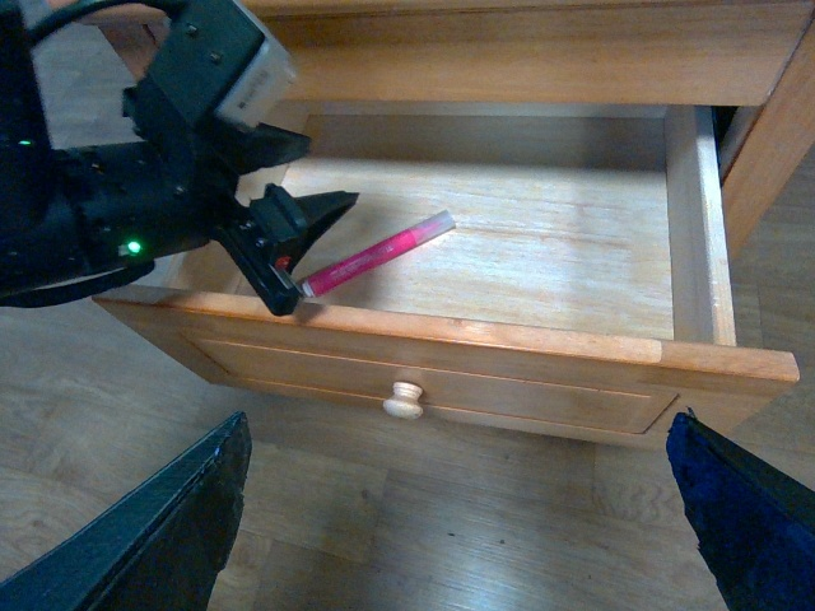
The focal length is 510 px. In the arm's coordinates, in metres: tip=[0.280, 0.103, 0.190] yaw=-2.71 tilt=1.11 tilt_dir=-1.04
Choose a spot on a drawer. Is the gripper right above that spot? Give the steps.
Drawer: pixel (569, 312)
Spot straight below the gripper: (500, 600)
Offset right in the image ≈ 0.068 m
Offset up in the image ≈ 0.162 m
Image right, in the arm's axes = (cos(yaw), sin(yaw)) = (cos(-2.71), sin(-2.71)) = (-0.908, -0.418)
Image up, in the arm's axes = (-sin(yaw), cos(yaw)) = (0.418, -0.908)
Move = offset right * image right + offset up * image up = 0.068 * (-0.908, -0.418) + 0.162 * (0.418, -0.908) = (0.006, -0.176) m
Target = tip + move = (0.280, 0.103) + (0.006, -0.176) = (0.286, -0.073) m
Distance to move = sqrt(0.006^2 + (-0.176)^2) = 0.176 m
Lined up (within 0.02 m)? 0.176 >= 0.02, so no
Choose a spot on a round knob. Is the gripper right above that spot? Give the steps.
Round knob: pixel (403, 406)
Spot straight below the gripper: (500, 600)
Offset right in the image ≈ -0.044 m
Offset up in the image ≈ 0.081 m
Image right, in the arm's axes = (cos(yaw), sin(yaw)) = (cos(-2.71), sin(-2.71)) = (-0.908, -0.418)
Image up, in the arm's axes = (-sin(yaw), cos(yaw)) = (0.418, -0.908)
Move = offset right * image right + offset up * image up = -0.044 * (-0.908, -0.418) + 0.081 * (0.418, -0.908) = (0.074, -0.055) m
Target = tip + move = (0.280, 0.103) + (0.074, -0.055) = (0.354, 0.048) m
Distance to move = sqrt(0.074^2 + (-0.055)^2) = 0.092 m
Lined up (within 0.02 m)? 0.092 >= 0.02, so no
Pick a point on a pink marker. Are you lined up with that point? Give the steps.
Pink marker: pixel (405, 241)
Spot straight below the gripper: (500, 600)
Offset right in the image ≈ -0.050 m
Offset up in the image ≈ 0.231 m
Image right, in the arm's axes = (cos(yaw), sin(yaw)) = (cos(-2.71), sin(-2.71)) = (-0.908, -0.418)
Image up, in the arm's axes = (-sin(yaw), cos(yaw)) = (0.418, -0.908)
Move = offset right * image right + offset up * image up = -0.050 * (-0.908, -0.418) + 0.231 * (0.418, -0.908) = (0.142, -0.189) m
Target = tip + move = (0.280, 0.103) + (0.142, -0.189) = (0.422, -0.086) m
Distance to move = sqrt(0.142^2 + (-0.189)^2) = 0.236 m
Lined up (within 0.02 m)? 0.236 >= 0.02, so no
